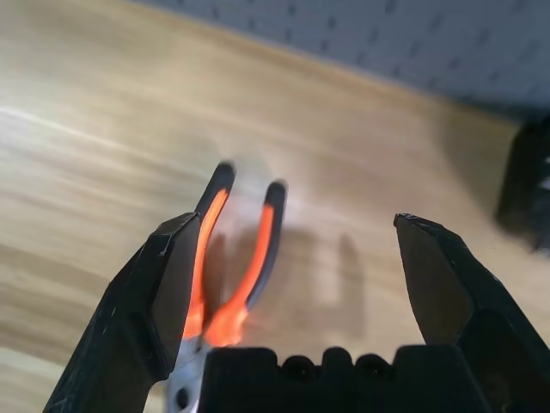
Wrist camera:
what depth is point column 424, row 176 at
Answer:
0.218 m
How far away does point column 280, row 286 sit from the point where this was shot?
Answer:
0.210 m
Estimate the camera's range to point column 259, row 71.
Answer:
0.223 m
Estimate the camera's range to point column 525, row 303.
Answer:
0.212 m
If I drew a straight line from point column 259, row 71 to point column 280, row 286, how long would it be?
Answer:
0.139 m
Let me know the depth of point column 536, row 271.
Answer:
0.214 m
Find the depth of point column 45, row 358.
Answer:
0.201 m
